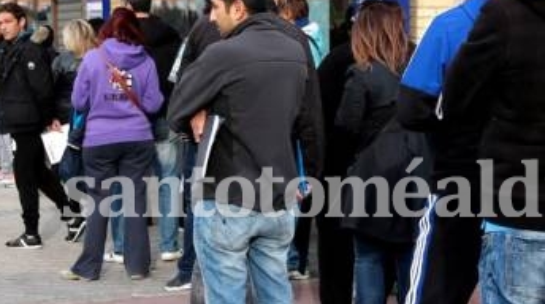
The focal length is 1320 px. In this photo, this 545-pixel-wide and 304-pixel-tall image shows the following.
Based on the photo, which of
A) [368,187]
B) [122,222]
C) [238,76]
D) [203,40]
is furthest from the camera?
[122,222]

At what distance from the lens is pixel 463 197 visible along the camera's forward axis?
13.6 feet

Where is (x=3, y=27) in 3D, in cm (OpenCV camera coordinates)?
(-215, -100, 1075)

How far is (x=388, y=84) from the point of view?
645cm

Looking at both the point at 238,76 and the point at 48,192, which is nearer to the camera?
the point at 238,76

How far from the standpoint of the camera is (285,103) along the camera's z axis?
17.2 feet

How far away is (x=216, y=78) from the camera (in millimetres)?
5158

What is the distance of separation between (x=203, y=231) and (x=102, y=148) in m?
3.41

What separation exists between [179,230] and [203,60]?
566 cm

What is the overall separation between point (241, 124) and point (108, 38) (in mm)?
3660

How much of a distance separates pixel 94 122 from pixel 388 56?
9.16 feet

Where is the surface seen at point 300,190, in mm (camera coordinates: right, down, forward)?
(114, 159, 5428)

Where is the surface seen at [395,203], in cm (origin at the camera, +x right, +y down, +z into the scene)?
(57, 24, 609)

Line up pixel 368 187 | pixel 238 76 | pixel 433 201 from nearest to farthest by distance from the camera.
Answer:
pixel 433 201 < pixel 238 76 < pixel 368 187

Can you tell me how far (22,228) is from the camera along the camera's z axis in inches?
458

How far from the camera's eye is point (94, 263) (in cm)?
892

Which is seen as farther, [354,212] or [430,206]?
[354,212]

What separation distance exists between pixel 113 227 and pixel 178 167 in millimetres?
688

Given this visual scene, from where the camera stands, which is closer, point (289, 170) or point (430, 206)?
point (430, 206)

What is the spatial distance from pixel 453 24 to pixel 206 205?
1446 millimetres

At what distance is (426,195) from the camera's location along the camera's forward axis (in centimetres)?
604

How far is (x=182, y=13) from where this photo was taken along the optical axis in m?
14.7

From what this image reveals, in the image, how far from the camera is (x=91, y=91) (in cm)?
851
